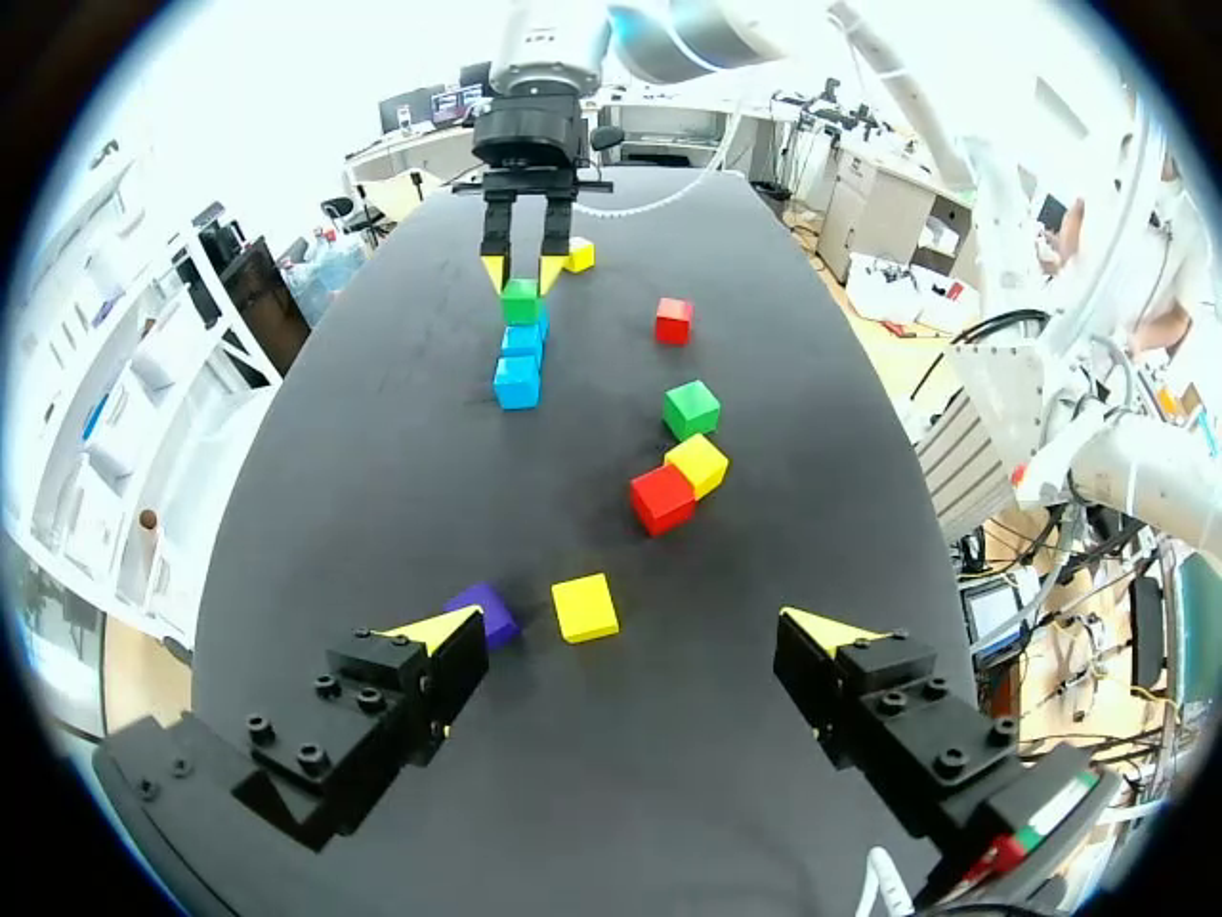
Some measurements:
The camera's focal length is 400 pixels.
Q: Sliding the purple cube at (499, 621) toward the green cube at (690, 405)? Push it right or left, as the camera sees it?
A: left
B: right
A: B
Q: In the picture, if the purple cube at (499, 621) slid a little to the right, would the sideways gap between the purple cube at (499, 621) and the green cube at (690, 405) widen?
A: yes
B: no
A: B
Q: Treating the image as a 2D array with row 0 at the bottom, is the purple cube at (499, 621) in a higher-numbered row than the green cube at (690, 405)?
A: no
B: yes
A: A
